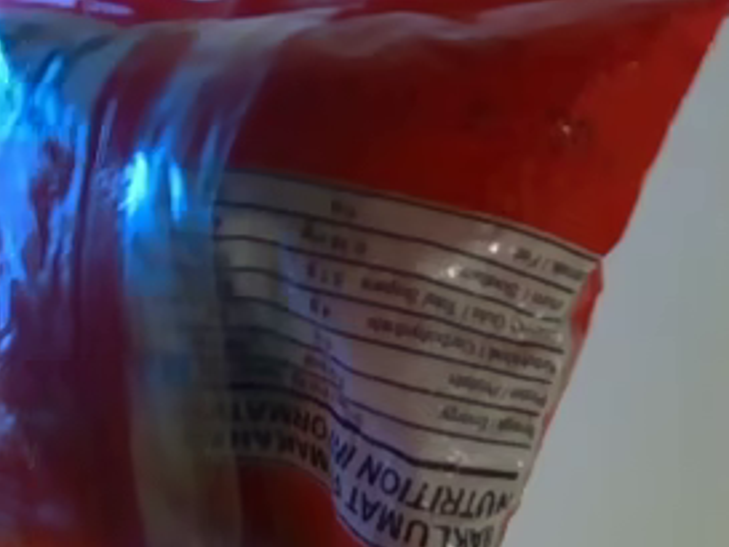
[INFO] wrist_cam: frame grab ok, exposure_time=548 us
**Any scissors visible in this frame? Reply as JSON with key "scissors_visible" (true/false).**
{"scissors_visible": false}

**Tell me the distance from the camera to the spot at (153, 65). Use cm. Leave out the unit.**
9.7

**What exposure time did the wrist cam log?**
The logged exposure time was 548 us.

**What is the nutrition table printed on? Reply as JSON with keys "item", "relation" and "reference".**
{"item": "nutrition table", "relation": "on", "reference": "red plastic packet"}

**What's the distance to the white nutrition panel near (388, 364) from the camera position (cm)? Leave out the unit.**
7.5

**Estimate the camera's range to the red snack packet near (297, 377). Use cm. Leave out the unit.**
8.2

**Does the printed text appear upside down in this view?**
Yes, it's upside down.

